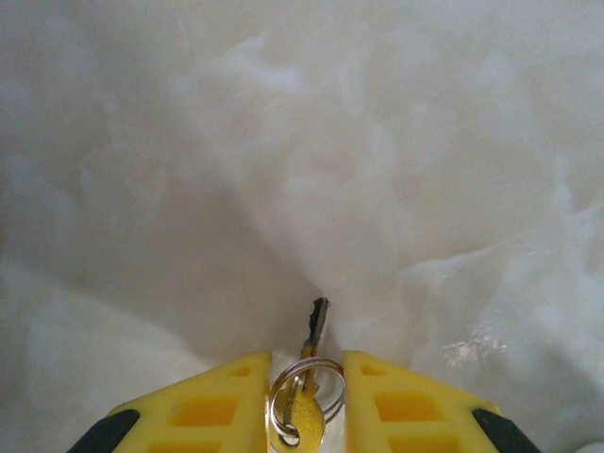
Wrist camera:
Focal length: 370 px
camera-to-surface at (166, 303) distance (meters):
0.094
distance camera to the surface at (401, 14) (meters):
0.083
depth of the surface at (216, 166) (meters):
0.088
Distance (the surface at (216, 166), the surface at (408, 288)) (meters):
0.056
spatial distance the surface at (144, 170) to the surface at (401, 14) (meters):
0.069
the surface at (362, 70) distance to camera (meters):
0.085
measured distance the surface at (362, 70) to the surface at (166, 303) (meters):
0.074
